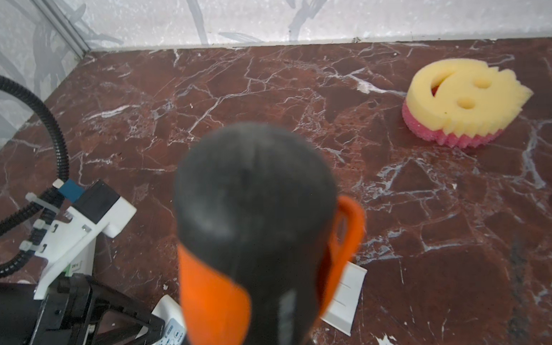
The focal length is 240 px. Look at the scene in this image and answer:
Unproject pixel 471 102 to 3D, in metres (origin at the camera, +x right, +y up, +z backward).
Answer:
(0.209, 0.072, -0.291)

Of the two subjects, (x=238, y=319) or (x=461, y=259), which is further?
(x=461, y=259)

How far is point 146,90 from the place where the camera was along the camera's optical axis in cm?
44.5

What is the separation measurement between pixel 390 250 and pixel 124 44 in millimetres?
710

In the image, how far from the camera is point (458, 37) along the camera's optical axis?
39.9 centimetres

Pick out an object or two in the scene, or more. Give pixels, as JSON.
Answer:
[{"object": "orange-and-black screwdriver", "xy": [257, 241]}]

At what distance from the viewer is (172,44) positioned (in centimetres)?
54.4

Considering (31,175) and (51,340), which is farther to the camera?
(31,175)

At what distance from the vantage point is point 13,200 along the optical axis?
351mm

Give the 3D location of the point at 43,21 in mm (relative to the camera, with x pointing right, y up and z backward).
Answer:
(-580, 353, -512)

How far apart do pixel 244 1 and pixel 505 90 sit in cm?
40.4

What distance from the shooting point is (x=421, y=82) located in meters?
0.312

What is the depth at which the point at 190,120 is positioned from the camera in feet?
1.267

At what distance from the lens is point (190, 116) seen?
15.41 inches

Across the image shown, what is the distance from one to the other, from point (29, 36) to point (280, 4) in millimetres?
603

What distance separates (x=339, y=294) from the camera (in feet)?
0.794

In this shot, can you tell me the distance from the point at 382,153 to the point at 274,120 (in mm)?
149

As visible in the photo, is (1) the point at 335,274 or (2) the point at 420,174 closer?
(1) the point at 335,274
